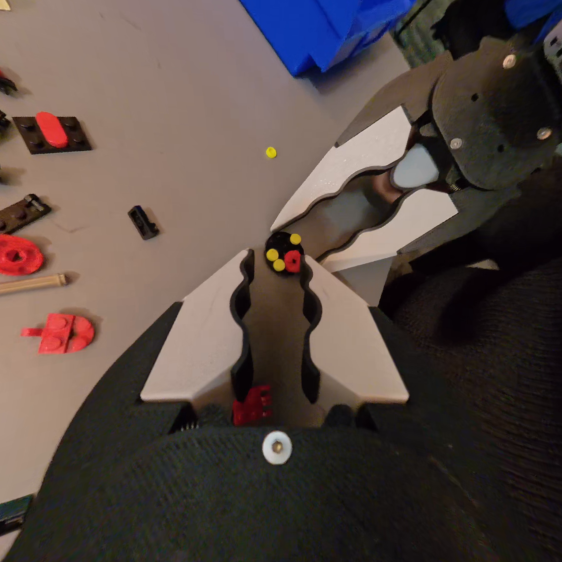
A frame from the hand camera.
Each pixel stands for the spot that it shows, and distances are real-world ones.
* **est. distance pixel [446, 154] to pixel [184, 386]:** 175 mm
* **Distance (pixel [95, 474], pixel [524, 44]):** 243 mm
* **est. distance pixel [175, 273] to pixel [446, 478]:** 135 mm
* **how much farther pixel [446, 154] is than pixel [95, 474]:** 92 mm
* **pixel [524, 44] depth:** 128 mm
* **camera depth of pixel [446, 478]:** 47 mm
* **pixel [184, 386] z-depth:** 66 mm
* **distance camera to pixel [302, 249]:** 177 mm
